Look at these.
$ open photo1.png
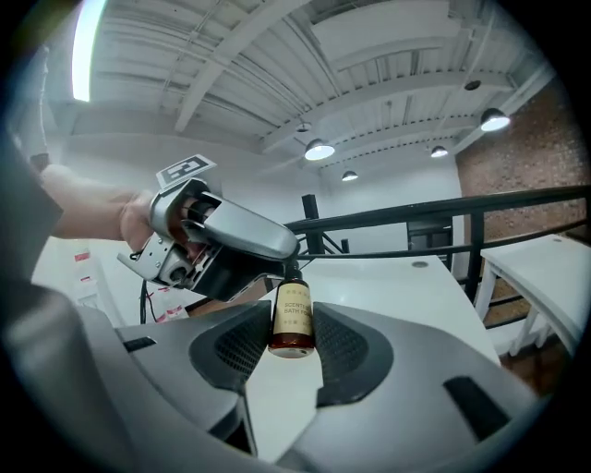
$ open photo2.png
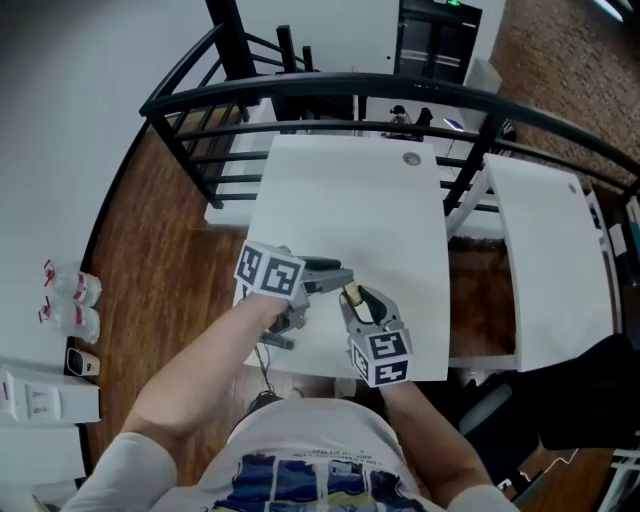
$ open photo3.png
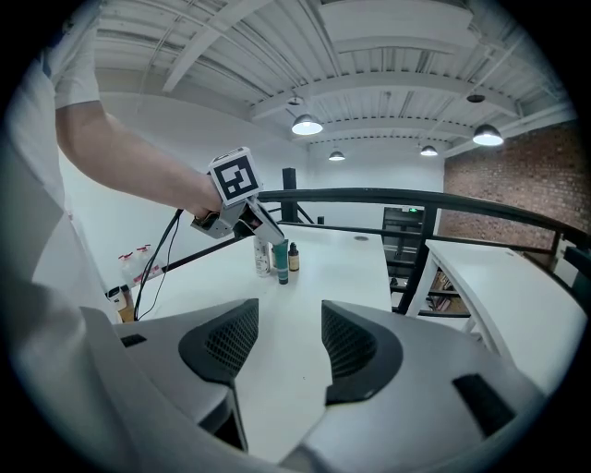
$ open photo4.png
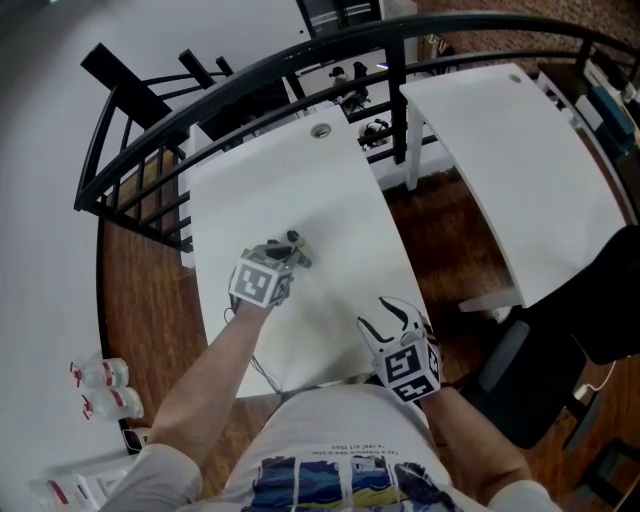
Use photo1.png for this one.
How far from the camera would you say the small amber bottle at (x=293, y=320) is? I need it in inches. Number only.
3.5
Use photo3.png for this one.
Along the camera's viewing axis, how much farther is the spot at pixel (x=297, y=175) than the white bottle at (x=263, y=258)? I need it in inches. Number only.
175.0
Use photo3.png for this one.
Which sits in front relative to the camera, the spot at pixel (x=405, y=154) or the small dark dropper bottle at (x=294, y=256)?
small dark dropper bottle at (x=294, y=256)
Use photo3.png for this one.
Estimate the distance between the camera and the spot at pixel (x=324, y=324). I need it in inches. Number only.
3.9
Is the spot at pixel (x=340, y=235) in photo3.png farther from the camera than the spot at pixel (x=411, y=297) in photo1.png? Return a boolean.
True
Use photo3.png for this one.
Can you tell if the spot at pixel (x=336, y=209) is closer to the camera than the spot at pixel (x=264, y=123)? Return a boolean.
False
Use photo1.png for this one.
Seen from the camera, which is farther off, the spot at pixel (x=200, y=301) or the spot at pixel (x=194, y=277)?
spot at pixel (x=200, y=301)
